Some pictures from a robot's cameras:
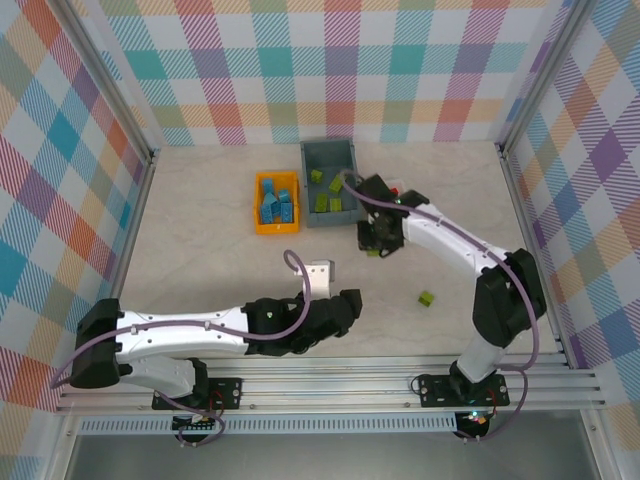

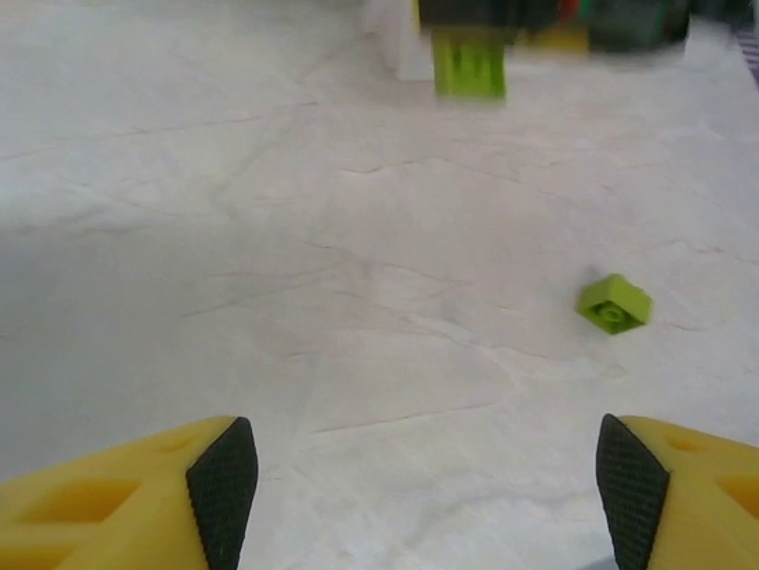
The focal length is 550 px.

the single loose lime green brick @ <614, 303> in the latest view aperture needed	4 centimeters
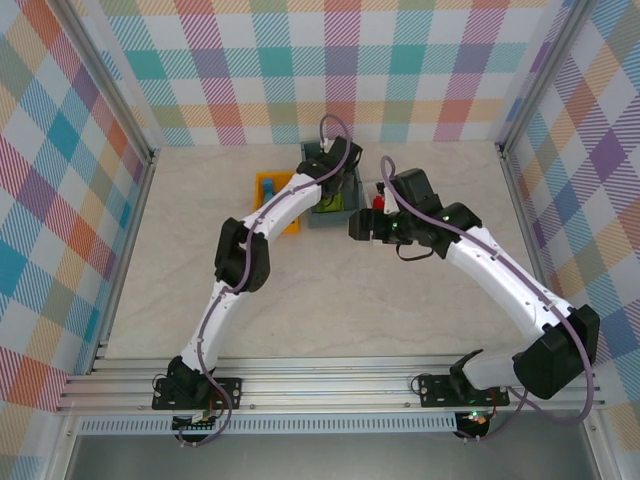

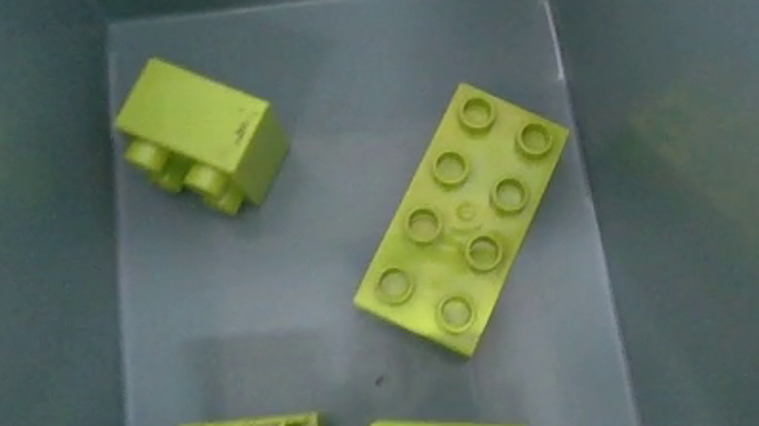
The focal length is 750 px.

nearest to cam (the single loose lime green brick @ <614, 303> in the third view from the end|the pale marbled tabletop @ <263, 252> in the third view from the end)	The pale marbled tabletop
